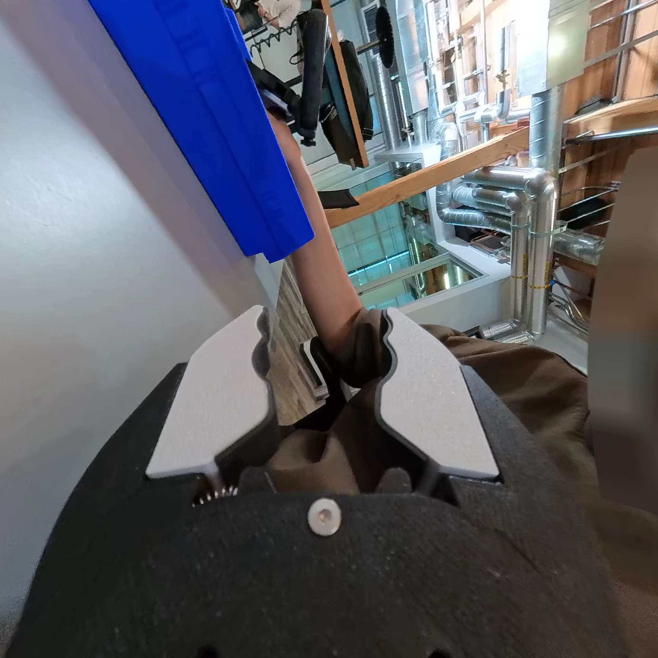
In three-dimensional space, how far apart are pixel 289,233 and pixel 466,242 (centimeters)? 455 cm.
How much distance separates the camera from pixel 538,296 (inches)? 106 in.
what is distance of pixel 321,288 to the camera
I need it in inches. 16 in.
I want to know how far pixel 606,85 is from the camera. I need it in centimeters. 237 cm.
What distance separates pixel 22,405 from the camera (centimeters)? 9 cm.
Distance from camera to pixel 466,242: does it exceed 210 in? No.
